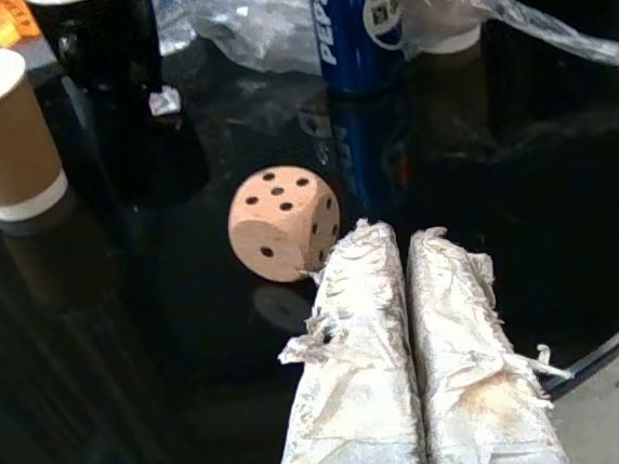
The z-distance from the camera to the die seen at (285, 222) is 390 millimeters.
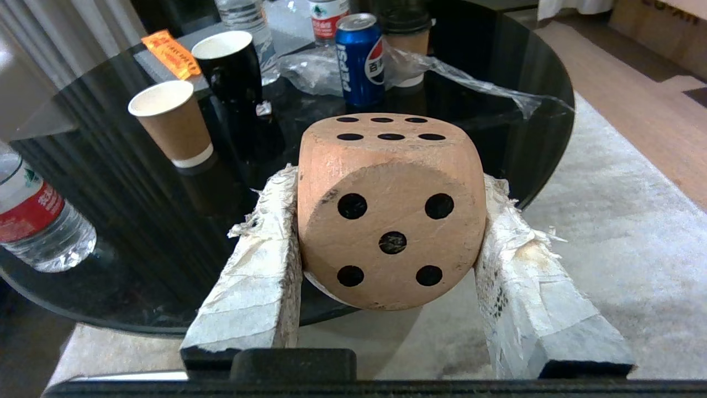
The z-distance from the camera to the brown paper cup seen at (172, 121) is 445 millimeters.
